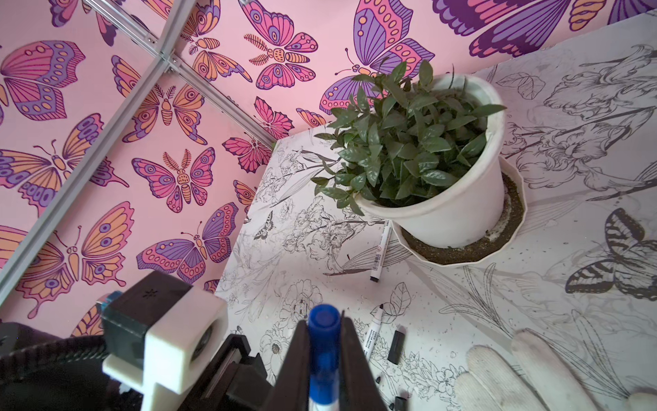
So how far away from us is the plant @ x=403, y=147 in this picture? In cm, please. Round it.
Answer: I'd estimate 20 centimeters.
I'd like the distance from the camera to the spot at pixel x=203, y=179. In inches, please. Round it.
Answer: 28 inches.
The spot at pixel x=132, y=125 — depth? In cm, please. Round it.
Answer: Depth: 60 centimeters.
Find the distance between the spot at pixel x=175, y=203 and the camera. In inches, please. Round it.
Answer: Close to 26 inches.
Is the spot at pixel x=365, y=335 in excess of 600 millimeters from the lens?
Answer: no
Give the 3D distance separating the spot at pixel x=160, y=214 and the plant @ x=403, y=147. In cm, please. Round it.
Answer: Straight line: 69 centimeters.
